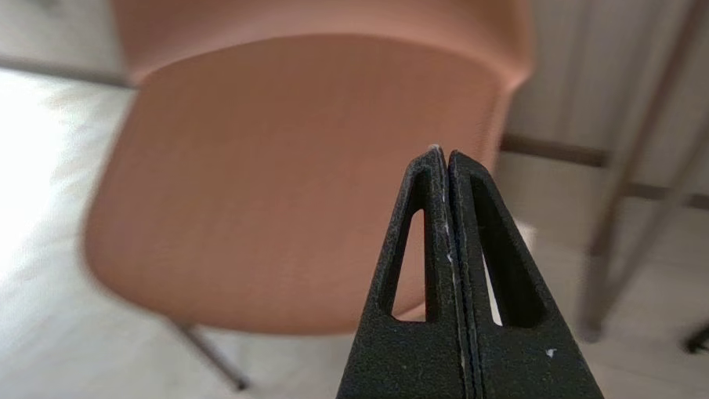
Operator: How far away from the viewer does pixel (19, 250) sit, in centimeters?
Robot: That's 129.5 centimeters.
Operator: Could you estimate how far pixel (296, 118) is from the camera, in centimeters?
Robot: Roughly 61.2 centimeters.
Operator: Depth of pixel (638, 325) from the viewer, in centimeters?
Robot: 90.8 centimeters from the camera.
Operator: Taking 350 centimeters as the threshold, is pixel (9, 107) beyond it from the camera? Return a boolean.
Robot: false
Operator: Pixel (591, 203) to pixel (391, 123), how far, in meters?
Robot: Estimated: 0.660 meters.
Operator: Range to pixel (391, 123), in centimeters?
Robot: About 57.6 centimeters.
